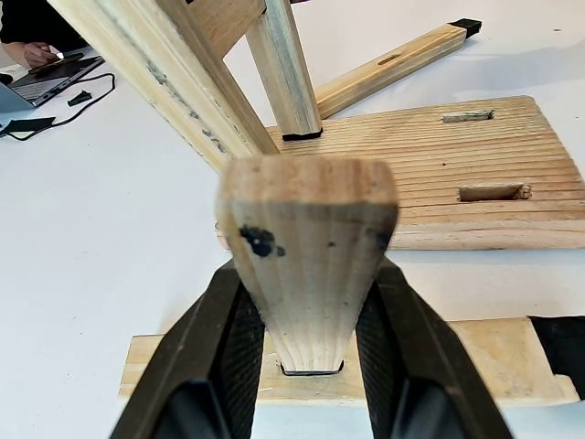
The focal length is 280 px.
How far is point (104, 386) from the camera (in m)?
0.18
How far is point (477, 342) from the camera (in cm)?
12.1
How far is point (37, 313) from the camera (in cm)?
22.9
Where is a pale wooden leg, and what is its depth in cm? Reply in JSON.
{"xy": [272, 37], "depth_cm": 20.4}
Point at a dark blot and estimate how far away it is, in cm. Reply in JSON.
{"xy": [260, 240], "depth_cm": 5.4}
